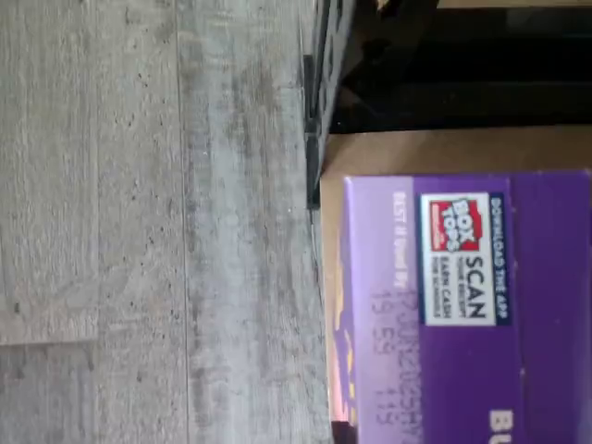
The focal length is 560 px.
Query: Looking at this photo, what's the depth of the surface at <159, 190>?
[a] 38.2 cm
[b] 70.6 cm
Result: [a]
Query: Looking at this photo, is the surface at <67, 206> or the surface at <319, 178> farther from where the picture was taken?
[a] the surface at <319, 178>
[b] the surface at <67, 206>
Result: [b]
Query: what is distance of the surface at <511, 168> to the camera
[a] 31.2 cm
[b] 78.8 cm
[c] 49.6 cm
[d] 125.4 cm
Result: [a]
Query: What's the z-distance of the surface at <489, 19> from the camera?
[a] 79.8 cm
[b] 14.1 cm
[c] 25.1 cm
[d] 44.8 cm
Result: [c]
Query: Estimate the distance between the camera and the surface at <23, 210>.
[a] 24.2 cm
[b] 37.7 cm
[c] 10.0 cm
[d] 15.5 cm
Result: [b]
Query: Tell me the distance from the viewpoint to the surface at <28, 75>.
[a] 76.5 cm
[b] 38.7 cm
Result: [b]
Query: What is the Euclidean distance between the surface at <67, 206> and the surface at <23, 210>?
[a] 6.3 cm
[b] 4.3 cm
[c] 2.9 cm
Result: [c]
